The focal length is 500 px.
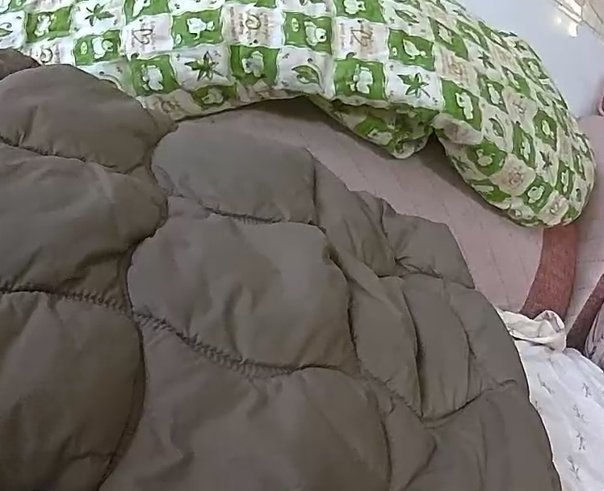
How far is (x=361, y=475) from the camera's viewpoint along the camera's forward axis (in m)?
0.150

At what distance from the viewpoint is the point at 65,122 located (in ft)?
0.713

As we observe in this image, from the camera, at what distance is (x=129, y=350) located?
0.454ft

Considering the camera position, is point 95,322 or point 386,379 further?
point 386,379

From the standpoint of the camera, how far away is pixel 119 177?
0.207 m

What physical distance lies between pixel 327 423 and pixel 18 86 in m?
0.216

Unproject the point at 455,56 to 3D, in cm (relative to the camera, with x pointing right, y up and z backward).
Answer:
(15.6, 18.7, -44.5)

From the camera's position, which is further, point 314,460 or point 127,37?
point 127,37

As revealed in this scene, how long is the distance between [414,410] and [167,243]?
4.75 inches

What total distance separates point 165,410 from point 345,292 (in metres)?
0.105

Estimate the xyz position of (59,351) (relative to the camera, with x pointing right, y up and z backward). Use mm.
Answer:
(-67, -28, -123)

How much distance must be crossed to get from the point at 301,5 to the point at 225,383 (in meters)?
0.370

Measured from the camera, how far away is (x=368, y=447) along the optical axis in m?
0.160

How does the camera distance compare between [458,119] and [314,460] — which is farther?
[458,119]

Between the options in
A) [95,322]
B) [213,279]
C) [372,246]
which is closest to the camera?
[95,322]

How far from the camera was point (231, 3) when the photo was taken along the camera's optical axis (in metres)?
0.397

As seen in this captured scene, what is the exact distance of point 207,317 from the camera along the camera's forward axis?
161 millimetres

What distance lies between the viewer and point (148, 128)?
259mm

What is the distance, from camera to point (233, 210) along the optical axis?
0.237 metres

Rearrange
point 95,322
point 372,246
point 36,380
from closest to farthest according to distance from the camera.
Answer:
1. point 36,380
2. point 95,322
3. point 372,246

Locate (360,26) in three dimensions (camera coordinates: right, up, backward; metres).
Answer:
(0.062, 0.197, -0.415)

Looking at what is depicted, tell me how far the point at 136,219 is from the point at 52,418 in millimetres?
96

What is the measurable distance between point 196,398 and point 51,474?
0.161 ft
